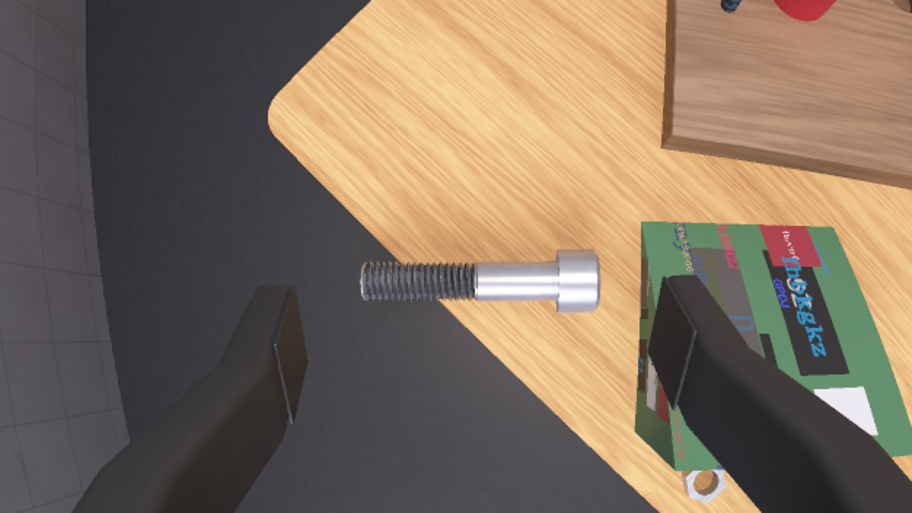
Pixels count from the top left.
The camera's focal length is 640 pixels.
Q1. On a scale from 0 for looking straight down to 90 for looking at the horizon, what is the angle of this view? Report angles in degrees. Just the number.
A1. 8

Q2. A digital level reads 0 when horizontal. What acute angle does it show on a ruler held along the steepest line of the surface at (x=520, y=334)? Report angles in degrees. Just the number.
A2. 0

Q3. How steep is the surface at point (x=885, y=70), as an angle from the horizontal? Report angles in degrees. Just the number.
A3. 0

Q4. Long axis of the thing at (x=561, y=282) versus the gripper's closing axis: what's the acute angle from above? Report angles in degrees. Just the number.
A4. 2

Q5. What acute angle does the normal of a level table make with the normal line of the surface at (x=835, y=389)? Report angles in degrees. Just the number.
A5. 40

